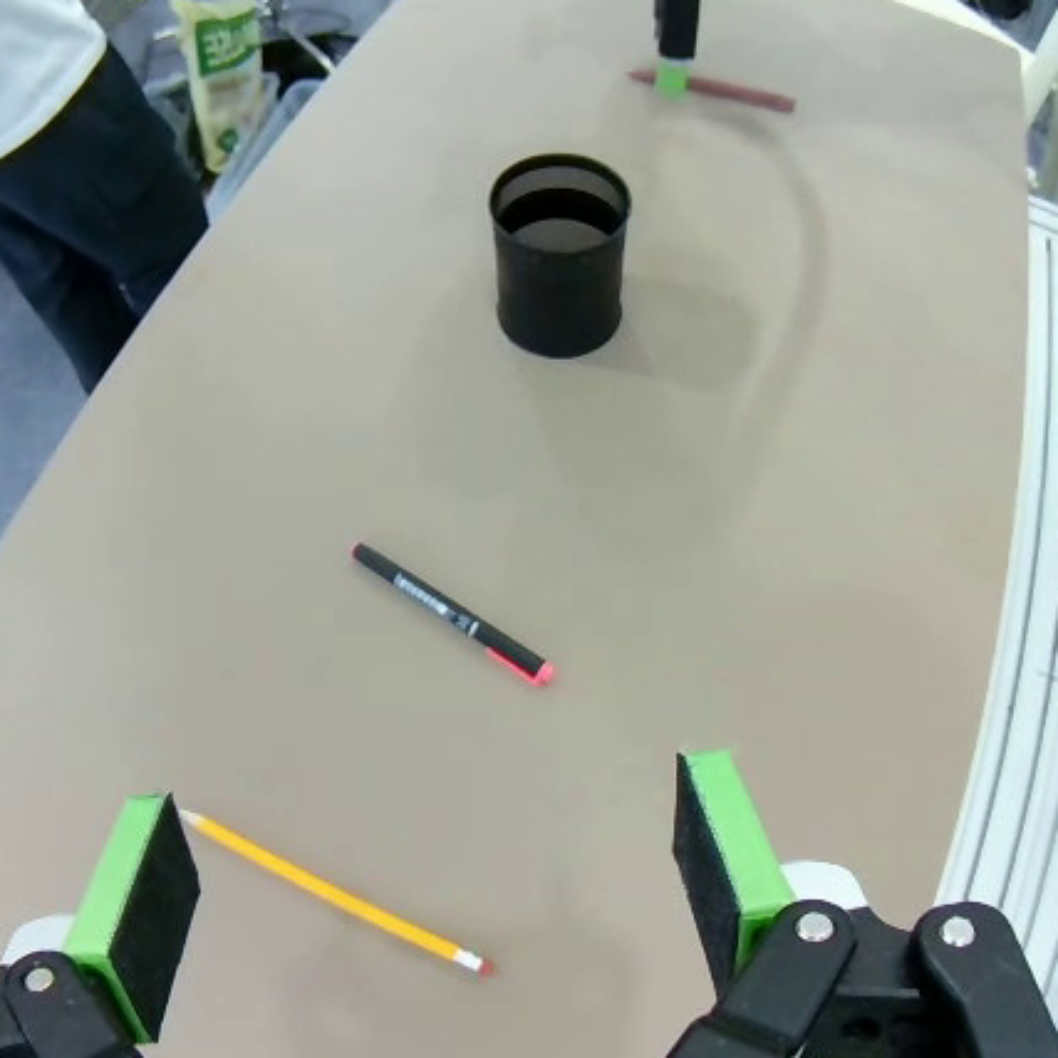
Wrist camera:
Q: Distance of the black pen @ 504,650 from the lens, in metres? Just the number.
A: 0.478
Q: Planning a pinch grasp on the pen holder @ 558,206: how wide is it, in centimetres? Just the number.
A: 7.0
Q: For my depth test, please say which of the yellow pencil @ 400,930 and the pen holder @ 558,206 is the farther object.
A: pen holder
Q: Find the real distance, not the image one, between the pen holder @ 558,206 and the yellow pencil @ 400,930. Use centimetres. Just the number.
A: 42.8
